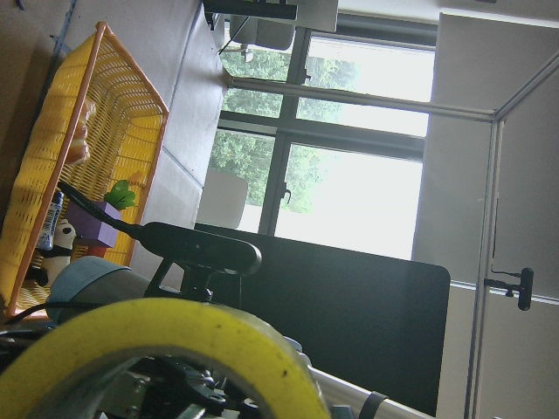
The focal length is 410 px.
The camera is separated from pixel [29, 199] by 0.497 meters.
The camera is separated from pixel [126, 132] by 0.772 meters.
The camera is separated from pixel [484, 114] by 1.320 meters.
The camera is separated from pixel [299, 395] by 0.091 meters.
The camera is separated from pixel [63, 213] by 0.620 meters.
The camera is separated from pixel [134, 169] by 0.771 meters.
